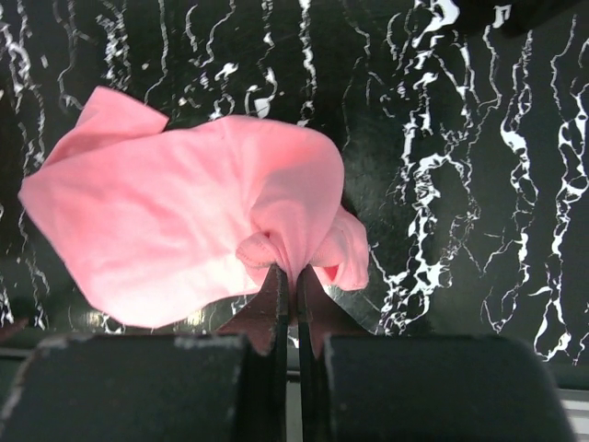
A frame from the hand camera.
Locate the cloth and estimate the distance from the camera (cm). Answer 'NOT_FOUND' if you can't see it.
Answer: 184,230, 35.4 cm
